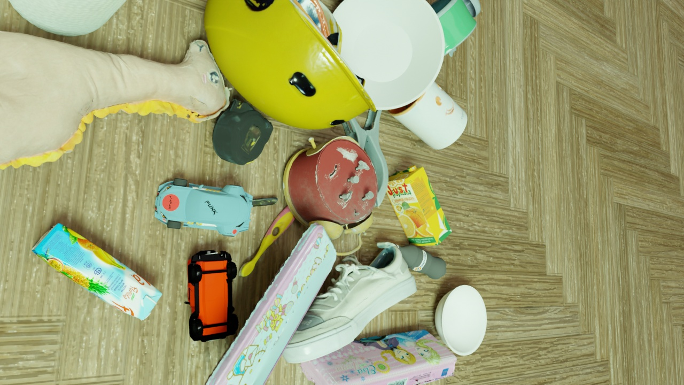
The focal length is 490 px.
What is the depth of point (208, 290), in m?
0.534
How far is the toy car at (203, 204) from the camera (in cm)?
55.1
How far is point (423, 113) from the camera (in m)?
0.744
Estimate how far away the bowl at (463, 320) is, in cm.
80.4
